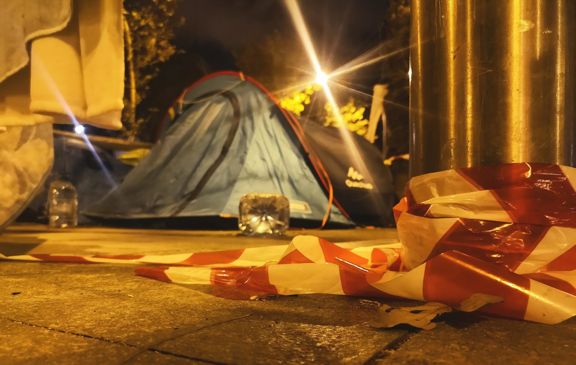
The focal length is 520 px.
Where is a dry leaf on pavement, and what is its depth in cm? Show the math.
Location: (427, 312)
Opposite edges: (368, 322), (503, 298)
Span in pixels = sqrt((503 - 368)^2 + (322 - 298)^2) = 137 px
Actual span ≈ 14.9 cm
Depth = focal length * actual span / span in pixels = 520 * 14.9 / 137 = 56.6 cm
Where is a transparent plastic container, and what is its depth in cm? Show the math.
Location: (264, 214)
Opposite edges: (239, 216), (289, 213)
Span in pixels = sqrt((289 - 239)^2 + (216 - 213)^2) = 50 px
Actual span ≈ 12.9 cm
Depth = focal length * actual span / span in pixels = 520 * 12.9 / 50 = 134.2 cm
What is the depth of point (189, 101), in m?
1.668
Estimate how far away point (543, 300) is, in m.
0.567
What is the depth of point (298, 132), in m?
1.570
